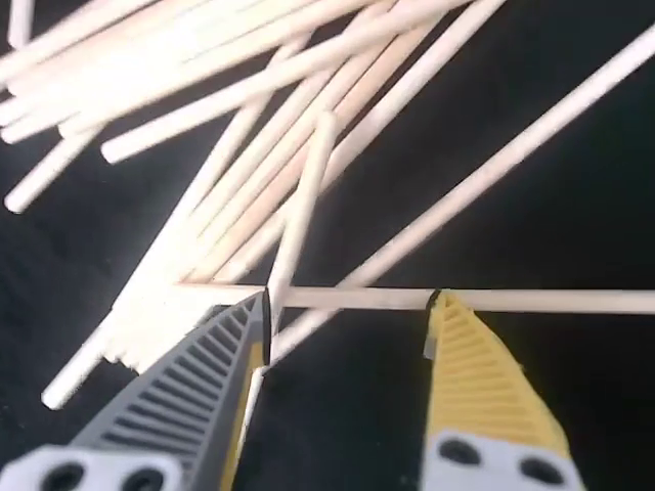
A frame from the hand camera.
Prompt: How far into the scene is point (583, 212), counting from the camera in m? Digits only.
Response: 0.135

Prompt: How far into the scene is point (346, 83), counting from the camera in m? Digits only.
Response: 0.142

Prompt: How far into the scene is point (617, 46), counting from the camera in m? Digits only.
Response: 0.129

Prompt: How far into the scene is point (445, 327), counting from the camera in m? Digits only.
Response: 0.111

Prompt: How far into the scene is point (176, 69), counting from the camera in m? Digits only.
Response: 0.150

Prompt: How far into the scene is point (432, 462), counting from the camera in m? Digits only.
Response: 0.073

